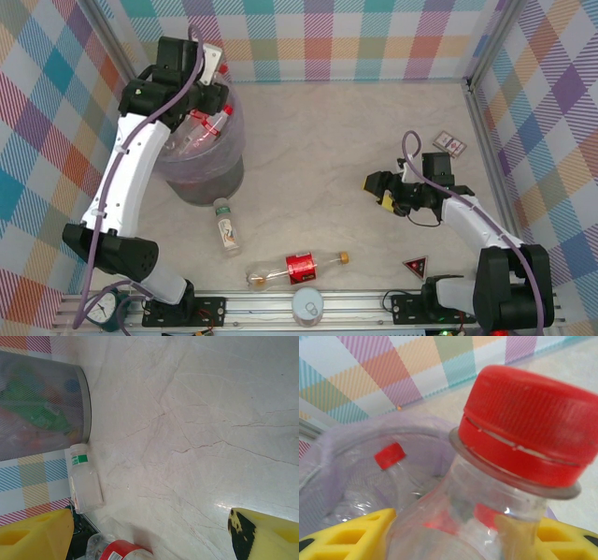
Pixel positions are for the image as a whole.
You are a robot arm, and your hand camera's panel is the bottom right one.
distance from fingertips to the bin @ (x=327, y=462)?
169 millimetres

